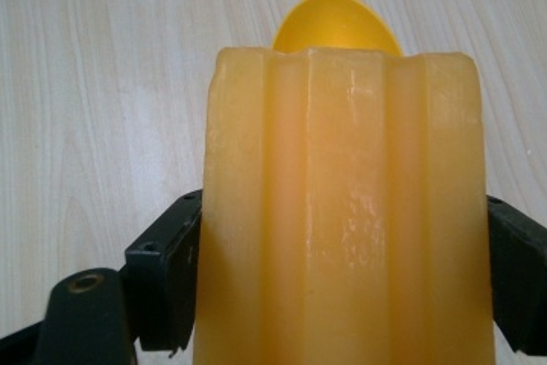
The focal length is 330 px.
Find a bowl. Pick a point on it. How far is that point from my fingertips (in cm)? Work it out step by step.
Where the fingertips would meet: at (329, 201), depth ≈ 11.2 cm
Bowl: at (335, 25), depth ≈ 18.2 cm
Ahead = object depth − fingertip depth = 18.2 − 11.2 = 7.0 cm
Right of the fingertips ≈ 0.9 cm
Down from the fingertips ≈ -9.3 cm
Straight-line distance = √(ahead² + right² + down²) = √(7.0² + 0.9² + (-9.3)²) = 11.7 cm
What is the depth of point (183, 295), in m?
0.071
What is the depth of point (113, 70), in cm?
23.1
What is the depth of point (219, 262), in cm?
7.5
